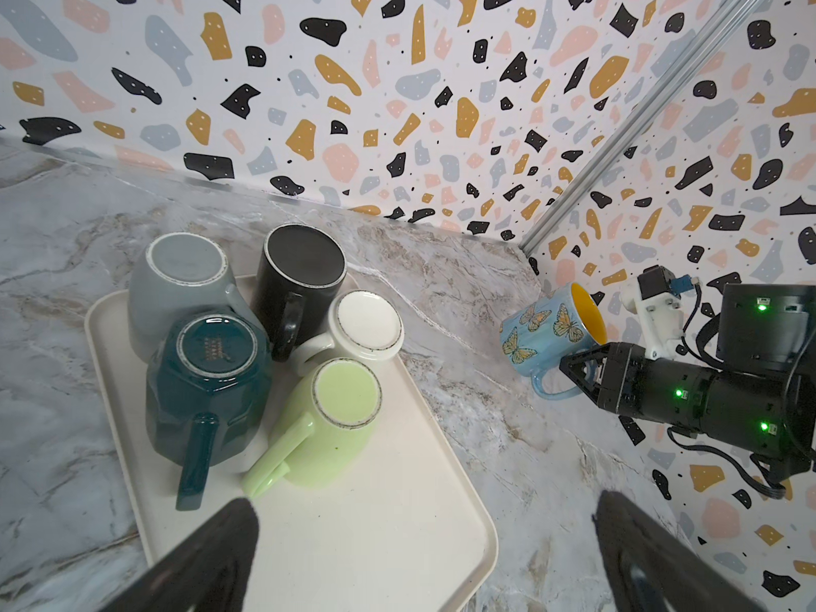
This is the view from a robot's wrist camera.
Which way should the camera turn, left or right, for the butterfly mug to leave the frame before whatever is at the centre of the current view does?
left
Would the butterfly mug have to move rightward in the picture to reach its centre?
no
